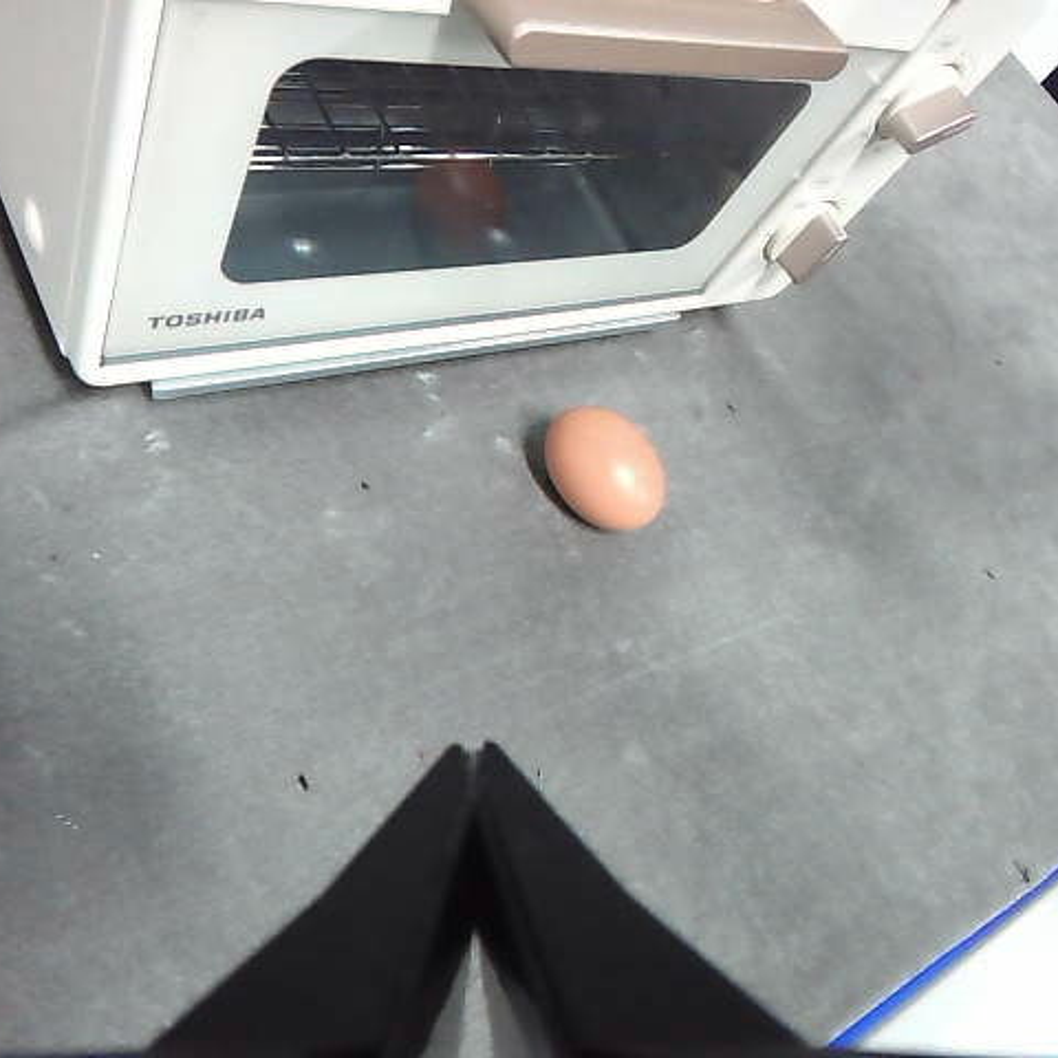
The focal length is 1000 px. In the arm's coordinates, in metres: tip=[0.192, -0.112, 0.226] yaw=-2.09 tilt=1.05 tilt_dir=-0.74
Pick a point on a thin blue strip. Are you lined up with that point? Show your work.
Thin blue strip: at (999, 922)
Spot straight below the gripper: below the image
Error right in the image: about 0.314 m
Error up in the image: about 0.071 m
Image right, in the arm's axes = (cos(yaw), sin(yaw)) = (cos(-2.09), sin(-2.09)) = (-0.496, -0.868)
Image up, in the arm's axes = (-sin(yaw), cos(yaw)) = (0.868, -0.496)
Move = error right * image right + error up * image up = 0.314 * (-0.496, -0.868) + 0.071 * (0.868, -0.496) = (-0.094, -0.308) m
Target = tip + move = (0.192, -0.112) + (-0.094, -0.308) = (0.098, -0.420) m
Distance to move = sqrt((-0.094)^2 + (-0.308)^2) = 0.322 m
Lined up (within 0.02 m)? 0.322 >= 0.02, so no
